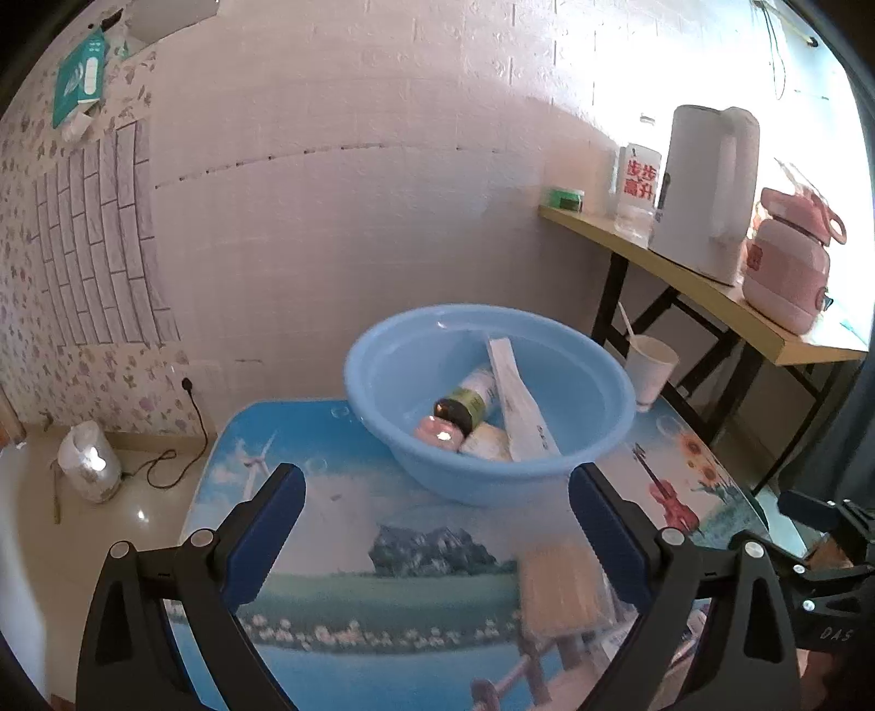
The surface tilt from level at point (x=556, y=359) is 66 degrees.
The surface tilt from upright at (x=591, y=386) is 21 degrees.
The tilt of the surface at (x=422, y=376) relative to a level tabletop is 63 degrees.
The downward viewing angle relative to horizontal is 30 degrees.
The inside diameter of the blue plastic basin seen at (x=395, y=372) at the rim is 238 millimeters.
